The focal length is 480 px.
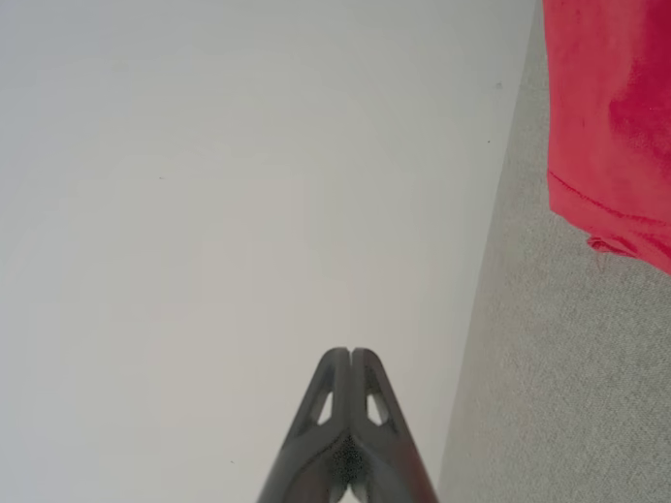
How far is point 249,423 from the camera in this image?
29.45 inches

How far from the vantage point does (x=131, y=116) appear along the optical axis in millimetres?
563

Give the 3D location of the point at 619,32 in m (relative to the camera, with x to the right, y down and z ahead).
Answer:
(0.097, -0.075, 0.164)

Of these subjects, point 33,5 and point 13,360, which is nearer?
point 33,5

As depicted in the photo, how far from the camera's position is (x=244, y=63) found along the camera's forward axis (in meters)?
0.550

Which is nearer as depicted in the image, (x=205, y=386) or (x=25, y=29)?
(x=25, y=29)

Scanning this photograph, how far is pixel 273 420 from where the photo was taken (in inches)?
29.39

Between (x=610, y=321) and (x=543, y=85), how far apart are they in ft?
0.562

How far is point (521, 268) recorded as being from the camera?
12.57 inches

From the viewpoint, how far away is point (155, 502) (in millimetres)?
802

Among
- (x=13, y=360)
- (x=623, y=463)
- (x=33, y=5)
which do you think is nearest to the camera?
(x=623, y=463)

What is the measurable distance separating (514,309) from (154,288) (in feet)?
1.599

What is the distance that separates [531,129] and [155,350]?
0.576 meters

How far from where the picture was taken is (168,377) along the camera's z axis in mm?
704

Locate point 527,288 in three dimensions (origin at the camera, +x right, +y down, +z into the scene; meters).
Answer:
(0.124, 0.024, 0.307)

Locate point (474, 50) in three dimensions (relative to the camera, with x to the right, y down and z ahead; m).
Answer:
(0.159, -0.230, 0.559)

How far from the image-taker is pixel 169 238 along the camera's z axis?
2.044 feet

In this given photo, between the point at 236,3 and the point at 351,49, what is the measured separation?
132 millimetres

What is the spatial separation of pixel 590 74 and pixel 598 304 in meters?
0.108

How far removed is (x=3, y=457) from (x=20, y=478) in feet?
0.159

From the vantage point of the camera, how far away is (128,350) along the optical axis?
2.239 feet

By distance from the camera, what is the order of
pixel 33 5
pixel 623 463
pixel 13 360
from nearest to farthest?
pixel 623 463
pixel 33 5
pixel 13 360
